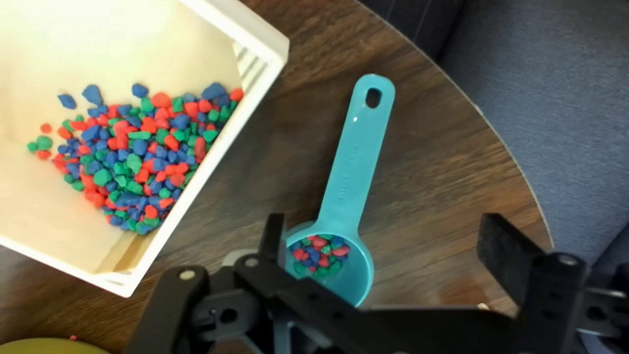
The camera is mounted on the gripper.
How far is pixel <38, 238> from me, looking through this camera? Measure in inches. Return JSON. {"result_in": 6}
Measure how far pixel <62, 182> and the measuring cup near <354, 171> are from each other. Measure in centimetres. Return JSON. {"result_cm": 16}
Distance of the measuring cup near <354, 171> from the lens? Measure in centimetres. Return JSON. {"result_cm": 20}
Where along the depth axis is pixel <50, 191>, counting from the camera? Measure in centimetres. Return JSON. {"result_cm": 19}
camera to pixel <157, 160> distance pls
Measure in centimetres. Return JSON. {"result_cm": 18}
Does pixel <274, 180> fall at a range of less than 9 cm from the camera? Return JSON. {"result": false}
